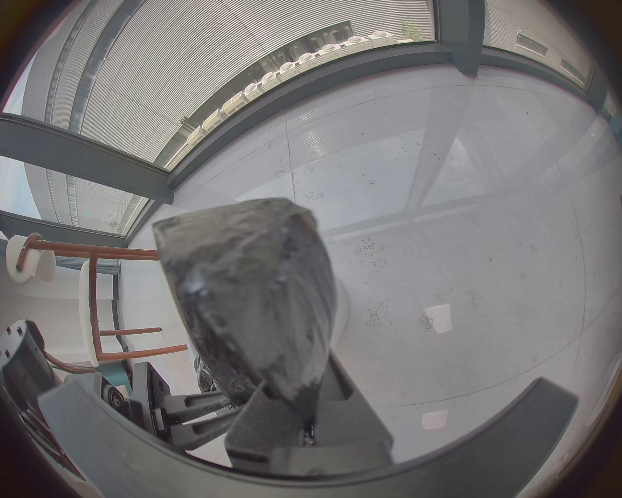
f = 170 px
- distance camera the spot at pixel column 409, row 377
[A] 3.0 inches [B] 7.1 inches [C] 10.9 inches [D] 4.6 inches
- [C]
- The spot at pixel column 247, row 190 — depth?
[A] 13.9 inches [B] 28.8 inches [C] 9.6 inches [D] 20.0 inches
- [D]
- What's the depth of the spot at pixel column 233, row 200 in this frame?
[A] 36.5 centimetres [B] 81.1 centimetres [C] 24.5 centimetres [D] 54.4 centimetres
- [D]
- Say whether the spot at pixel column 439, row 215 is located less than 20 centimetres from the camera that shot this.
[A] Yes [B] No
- [B]
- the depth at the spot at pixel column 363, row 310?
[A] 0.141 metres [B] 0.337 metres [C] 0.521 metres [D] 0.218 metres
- [B]
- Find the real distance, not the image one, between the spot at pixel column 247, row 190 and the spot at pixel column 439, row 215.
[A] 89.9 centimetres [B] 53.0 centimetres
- [B]
